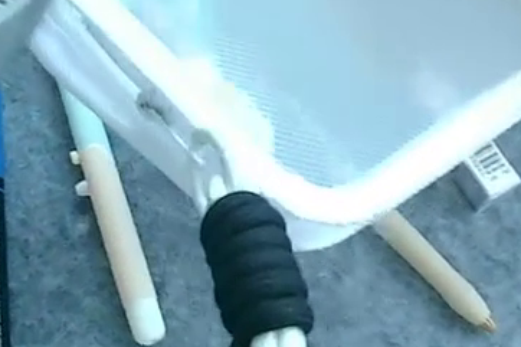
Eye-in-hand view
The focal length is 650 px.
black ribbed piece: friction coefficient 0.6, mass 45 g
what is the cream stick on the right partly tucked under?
it's partly under the white-rimmed mesh object.
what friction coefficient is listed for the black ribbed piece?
0.6
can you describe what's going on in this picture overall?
it's a close-up, slightly blurry view of a grey-blue surface with a few things lying on it. a white-rimmed mesh object takes up much of the view, with a black ribbed piece in front, a cream stick on either side and a small box with a barcode on the right.
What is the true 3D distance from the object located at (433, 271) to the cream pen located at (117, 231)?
The real-world distance between the object located at (433, 271) and the cream pen located at (117, 231) is approximately 119 millimeters.
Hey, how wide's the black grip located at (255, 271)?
The width across the black grip located at (255, 271) works out to 17 millimeters.
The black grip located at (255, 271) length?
The estimated length of the black grip located at (255, 271) is 30 millimeters.
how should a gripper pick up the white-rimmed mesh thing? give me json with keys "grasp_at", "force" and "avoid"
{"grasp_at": "the white rim", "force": "gentle", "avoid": "pressing on the mesh"}
